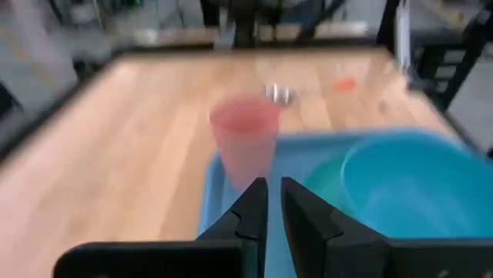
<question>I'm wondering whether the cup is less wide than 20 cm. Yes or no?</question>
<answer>Yes.</answer>
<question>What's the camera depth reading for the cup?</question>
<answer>25.2 cm.</answer>
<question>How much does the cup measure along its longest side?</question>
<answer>10.2 cm.</answer>
